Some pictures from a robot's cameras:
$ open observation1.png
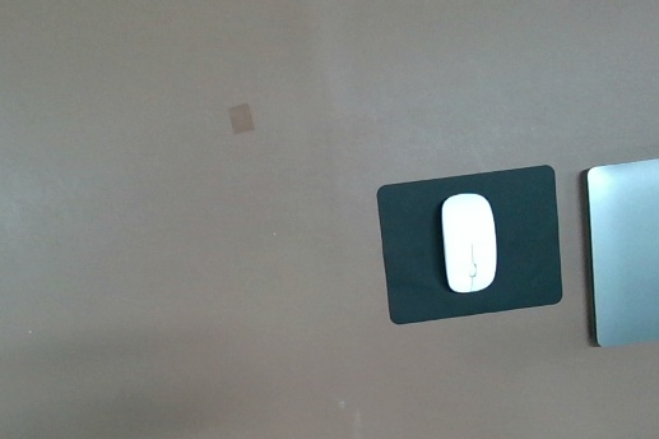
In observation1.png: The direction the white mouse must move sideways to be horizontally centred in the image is left.
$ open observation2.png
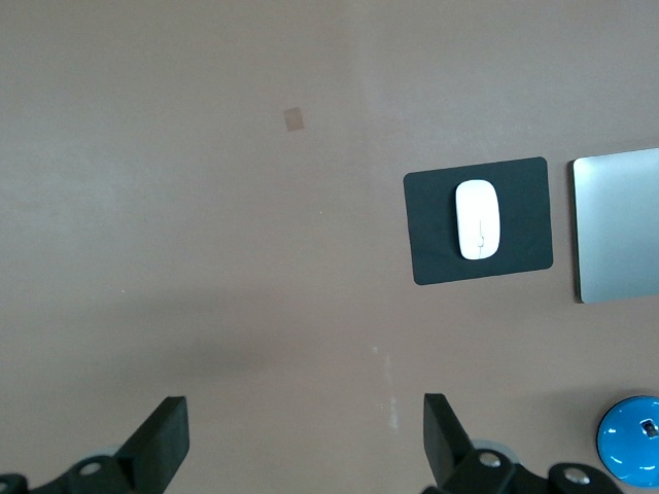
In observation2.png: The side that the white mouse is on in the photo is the right.
